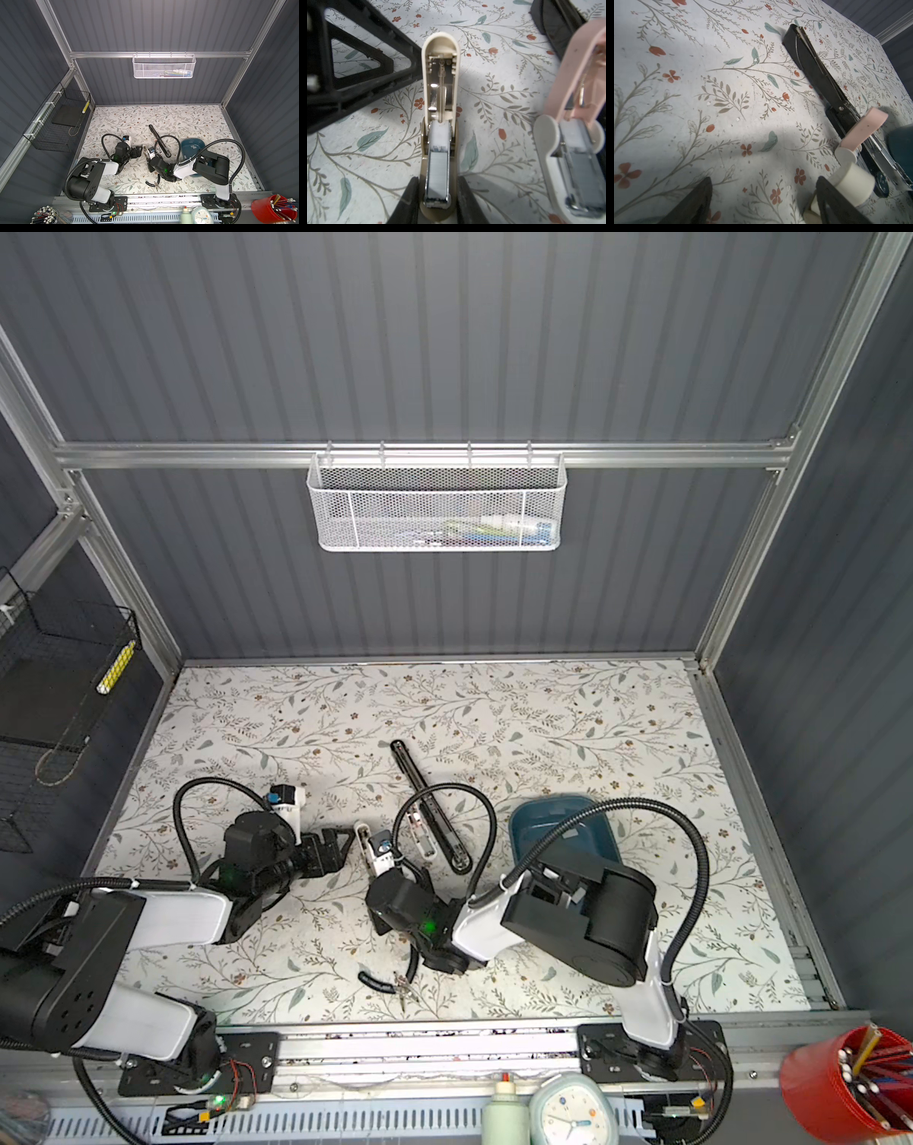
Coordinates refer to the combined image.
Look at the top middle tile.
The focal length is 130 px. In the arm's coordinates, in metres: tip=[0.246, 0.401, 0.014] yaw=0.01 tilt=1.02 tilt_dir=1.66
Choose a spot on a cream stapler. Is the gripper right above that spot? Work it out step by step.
Cream stapler: pixel (440, 45)
Going straight down, the gripper lands at: (436, 184)
Gap right in the image ~ 0.011 m
Gap up in the image ~ 0.060 m
Image right, in the arm's axes = (cos(yaw), sin(yaw)) = (cos(0.01), sin(0.01)) = (1.000, 0.010)
Image up, in the arm's axes = (-sin(yaw), cos(yaw)) = (-0.010, 1.000)
Move = gap right * image right + gap up * image up = 0.011 * (1.000, 0.010) + 0.060 * (-0.010, 1.000) = (0.010, 0.060) m
New position = tip + move = (0.246, 0.401) + (0.010, 0.060) = (0.256, 0.461) m
Distance to move = sqrt(0.010**2 + 0.060**2) = 0.061 m
Lined up (within 0.02 m)? 0.061 >= 0.02, so no
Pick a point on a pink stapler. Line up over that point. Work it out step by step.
Pink stapler: pixel (588, 59)
Going straight down, the gripper lands at: (436, 184)
Gap right in the image ~ 0.088 m
Gap up in the image ~ 0.051 m
Image right, in the arm's axes = (cos(yaw), sin(yaw)) = (cos(0.01), sin(0.01)) = (1.000, 0.010)
Image up, in the arm's axes = (-sin(yaw), cos(yaw)) = (-0.010, 1.000)
Move = gap right * image right + gap up * image up = 0.088 * (1.000, 0.010) + 0.051 * (-0.010, 1.000) = (0.087, 0.052) m
New position = tip + move = (0.246, 0.401) + (0.087, 0.052) = (0.333, 0.453) m
Distance to move = sqrt(0.087**2 + 0.052**2) = 0.101 m
Lined up before the move (within 0.02 m)? 0.101 >= 0.02, so no
